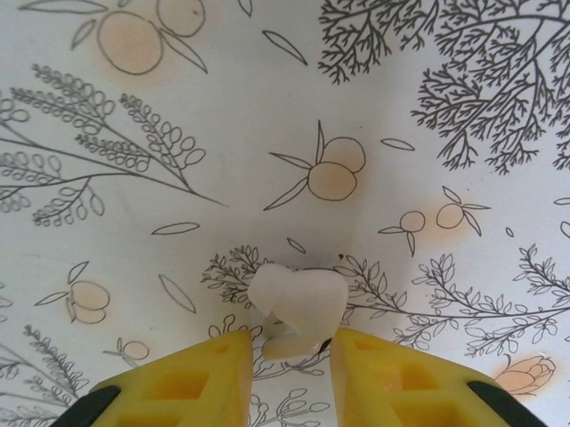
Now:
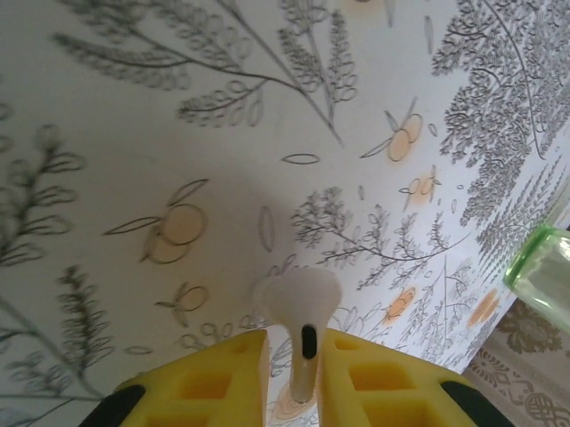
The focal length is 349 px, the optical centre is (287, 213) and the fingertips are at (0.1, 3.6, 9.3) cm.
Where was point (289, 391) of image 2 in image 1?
out of view
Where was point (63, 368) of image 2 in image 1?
[60, 388]
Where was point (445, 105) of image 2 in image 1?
[405, 105]
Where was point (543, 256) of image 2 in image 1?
out of view
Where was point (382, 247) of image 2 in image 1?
[398, 303]
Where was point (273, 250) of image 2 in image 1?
[199, 311]
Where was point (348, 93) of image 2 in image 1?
[194, 156]
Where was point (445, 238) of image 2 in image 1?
out of view
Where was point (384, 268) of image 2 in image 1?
[425, 328]
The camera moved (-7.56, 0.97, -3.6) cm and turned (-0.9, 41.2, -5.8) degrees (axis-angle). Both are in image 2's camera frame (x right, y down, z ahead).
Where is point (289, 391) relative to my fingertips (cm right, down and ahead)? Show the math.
Match in image 1: out of view, so can't triangulate
Depth by eye ≈ 13.5 cm
Right of the camera = (x - centre x) * depth / focal length = (289 - 287) * 13.5 / 349 = 0.1 cm
Down from the camera = (y - centre y) * depth / focal length = (391 - 213) * 13.5 / 349 = 6.9 cm
Offset = (right, down, depth) - fingertips = (0.1, 6.9, 13.5) - (0.1, 3.6, 9.3) = (0.0, 3.3, 4.2) cm
Between the fingers? no
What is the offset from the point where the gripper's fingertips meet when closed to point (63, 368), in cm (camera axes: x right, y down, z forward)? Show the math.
Match in image 1: (60, 388)
Lens distortion: small
With the camera's turn undone = (60, 388) rotated by (0.9, -41.2, 5.8) degrees = (-1038, 650)
Disparity in x = -1038 - 63 = -1101 px
Pixels from centre = -1038 - 287 = -1325 px
Depth = (focal length * move right - pixels from centre * move ahead) / disparity = (349 * (-7.56) - (-1325) * (-3.6)) / (-1101) = (-2638.44 - 4770) / (-1101) = -7408.44 / (-1101) = 6.7 cm
Right of the camera = (x - centre x) * depth / focal length = (63 - 287) * 6.7 / 349 = -4.3 cm
Down from the camera = (y - centre y) * depth / focal length = (368 - 213) * 6.7 / 349 = 3.0 cm
Offset = (right, down, depth) - fingertips = (-4.3, 3.0, 6.7) - (0.1, 3.6, 9.3) = (-4.4, -0.6, -2.6) cm
Between the fingers? maybe
